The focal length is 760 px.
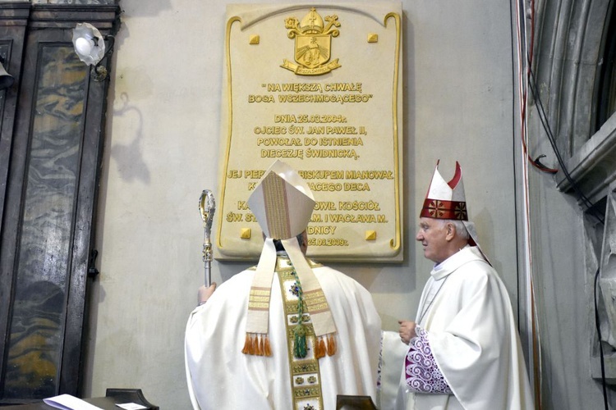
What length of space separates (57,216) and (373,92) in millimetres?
2341

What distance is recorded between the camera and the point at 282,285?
396 cm

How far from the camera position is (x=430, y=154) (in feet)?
17.1

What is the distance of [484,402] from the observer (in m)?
3.91

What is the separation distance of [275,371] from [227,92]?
2269 mm

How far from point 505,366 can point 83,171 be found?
10.2ft

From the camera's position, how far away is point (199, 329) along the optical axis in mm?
3824

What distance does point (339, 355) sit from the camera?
3875mm

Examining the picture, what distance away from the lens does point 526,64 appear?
5.13 m

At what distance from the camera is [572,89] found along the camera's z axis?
491 centimetres

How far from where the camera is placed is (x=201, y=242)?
521 cm

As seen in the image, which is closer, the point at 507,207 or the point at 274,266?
the point at 274,266

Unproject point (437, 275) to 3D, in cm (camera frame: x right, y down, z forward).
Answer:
(76, 41, 447)

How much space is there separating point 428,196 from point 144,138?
2108 millimetres

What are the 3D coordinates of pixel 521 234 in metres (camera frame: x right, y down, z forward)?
(1.39, 0.20, 4.99)

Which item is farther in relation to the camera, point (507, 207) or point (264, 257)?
point (507, 207)

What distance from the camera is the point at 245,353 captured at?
3777 millimetres

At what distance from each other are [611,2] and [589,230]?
1.42m

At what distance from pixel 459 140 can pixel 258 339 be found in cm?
221

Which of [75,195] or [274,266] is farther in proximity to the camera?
[75,195]

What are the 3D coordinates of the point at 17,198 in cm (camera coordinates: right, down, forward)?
(-202, -4, 530)
